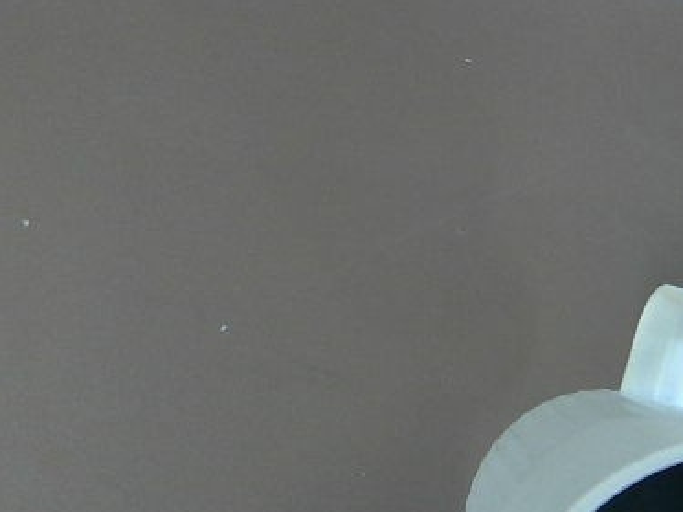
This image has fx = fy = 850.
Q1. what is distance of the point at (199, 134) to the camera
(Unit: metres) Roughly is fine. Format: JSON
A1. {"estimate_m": 0.31}

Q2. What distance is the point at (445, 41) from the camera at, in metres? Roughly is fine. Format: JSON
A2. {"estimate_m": 0.29}

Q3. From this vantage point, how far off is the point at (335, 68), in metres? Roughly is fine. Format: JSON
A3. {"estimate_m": 0.30}

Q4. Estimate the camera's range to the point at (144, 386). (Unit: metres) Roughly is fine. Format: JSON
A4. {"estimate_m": 0.32}

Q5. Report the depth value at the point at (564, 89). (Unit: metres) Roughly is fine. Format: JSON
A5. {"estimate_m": 0.29}

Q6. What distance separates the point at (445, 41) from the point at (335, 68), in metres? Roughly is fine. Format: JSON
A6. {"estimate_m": 0.04}

